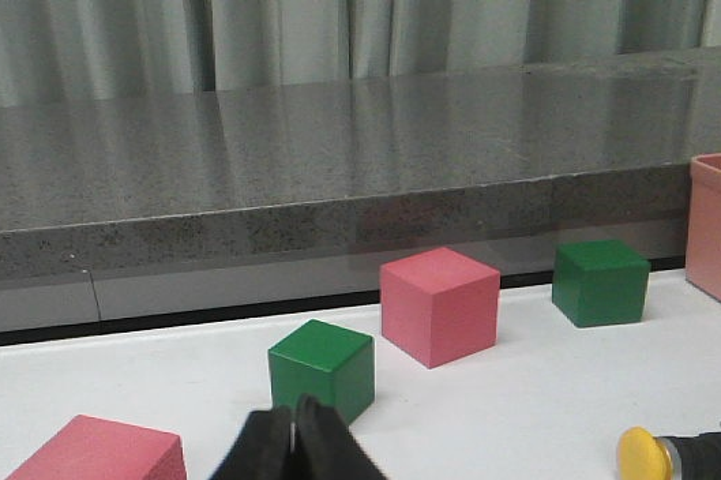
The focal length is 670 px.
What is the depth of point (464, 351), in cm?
47.6
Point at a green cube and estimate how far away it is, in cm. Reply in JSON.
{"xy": [600, 276], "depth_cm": 48.5}
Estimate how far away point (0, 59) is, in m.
0.995
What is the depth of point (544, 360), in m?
0.468
